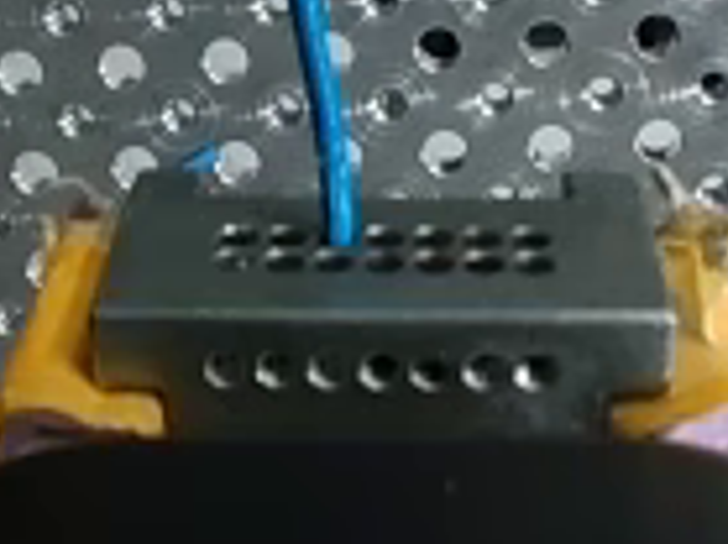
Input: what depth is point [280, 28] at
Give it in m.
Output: 0.295 m, roughly.
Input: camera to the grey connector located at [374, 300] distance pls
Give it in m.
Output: The camera is 0.115 m from the grey connector located at [374, 300].
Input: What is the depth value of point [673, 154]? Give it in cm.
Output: Close to 31.1 cm.
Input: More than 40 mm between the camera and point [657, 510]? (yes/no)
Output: Yes
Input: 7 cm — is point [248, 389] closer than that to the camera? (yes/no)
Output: No
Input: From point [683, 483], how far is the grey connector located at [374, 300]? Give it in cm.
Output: That's roughly 3.5 cm.
